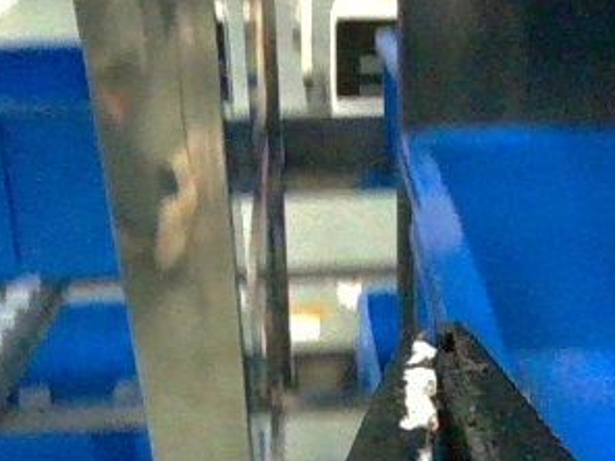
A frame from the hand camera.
distance from camera to the spot at pixel (572, 381) (centimetres)?
56.7 cm
So how far away from us is the spot at pixel (483, 441) in this picture (centimetres)?
8.0 cm
Find the real distance, not the image one, between the spot at pixel (397, 133) and the spot at pixel (483, 441). Measure in centimetres.
48.1 cm
In this picture, how far from the camera is the spot at pixel (524, 441) (centimetres)?
7.8 cm
Give the depth of the spot at pixel (397, 133) relative to the camera. Measure in centimetres.
55.1 cm
Okay, the spot at pixel (177, 416) versus the spot at pixel (42, 221): which one's closer to the camera?
the spot at pixel (177, 416)
Camera distance of the spot at pixel (156, 455) (centimetres)?
30.2 cm
